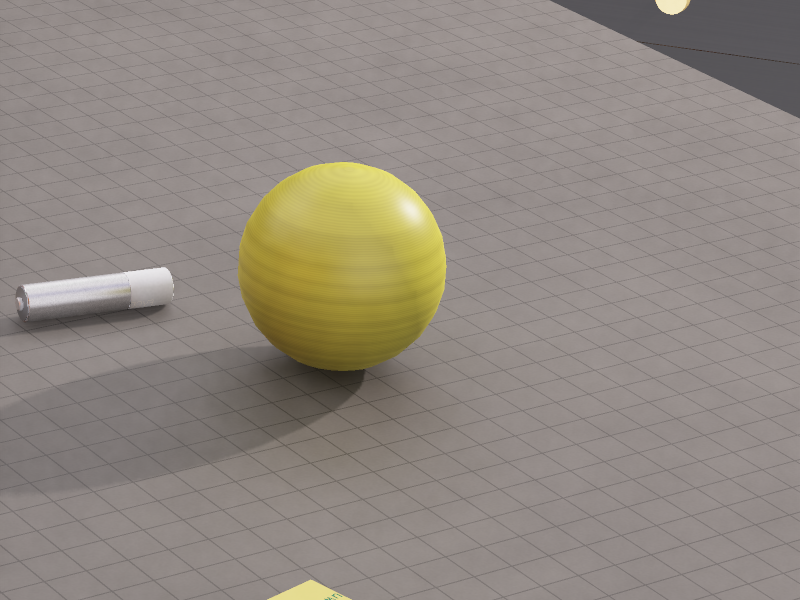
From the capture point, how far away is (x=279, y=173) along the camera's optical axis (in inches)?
40.91

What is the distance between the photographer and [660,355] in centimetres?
93.2

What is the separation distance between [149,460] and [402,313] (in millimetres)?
82

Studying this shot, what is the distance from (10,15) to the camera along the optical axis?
1.160 meters

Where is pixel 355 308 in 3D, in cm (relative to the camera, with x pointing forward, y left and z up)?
(87.4, 1.2, -0.2)

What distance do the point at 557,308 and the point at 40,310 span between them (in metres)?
0.151

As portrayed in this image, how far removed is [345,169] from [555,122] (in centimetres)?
22.6

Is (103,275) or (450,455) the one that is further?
(103,275)

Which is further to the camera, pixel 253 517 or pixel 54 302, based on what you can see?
pixel 54 302

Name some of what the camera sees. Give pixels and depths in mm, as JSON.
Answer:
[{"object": "battery", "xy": [94, 294], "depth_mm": 921}]

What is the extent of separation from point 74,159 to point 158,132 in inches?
1.51

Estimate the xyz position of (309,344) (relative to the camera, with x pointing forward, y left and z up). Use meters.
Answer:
(0.882, 0.024, -0.012)

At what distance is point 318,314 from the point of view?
2.870 feet

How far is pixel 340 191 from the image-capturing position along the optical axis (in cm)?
87.9

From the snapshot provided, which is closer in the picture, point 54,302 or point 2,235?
point 54,302

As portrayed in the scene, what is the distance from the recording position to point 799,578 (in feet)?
2.668

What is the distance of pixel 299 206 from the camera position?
878 millimetres

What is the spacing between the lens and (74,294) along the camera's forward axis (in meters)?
0.919
